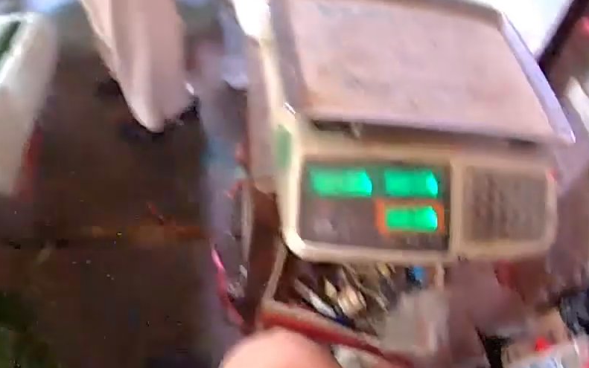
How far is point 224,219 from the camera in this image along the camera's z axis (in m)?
1.091

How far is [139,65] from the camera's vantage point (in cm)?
92.3

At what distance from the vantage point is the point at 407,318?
1.956 feet

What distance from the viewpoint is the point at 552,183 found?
46.6 cm

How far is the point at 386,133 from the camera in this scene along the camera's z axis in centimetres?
42.6

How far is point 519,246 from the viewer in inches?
18.00

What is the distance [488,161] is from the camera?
1.463 ft
